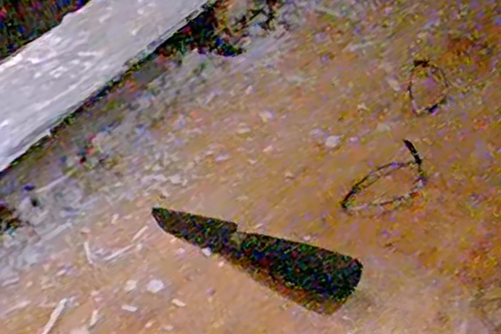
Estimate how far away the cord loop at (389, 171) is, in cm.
56.1
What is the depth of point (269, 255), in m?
0.508
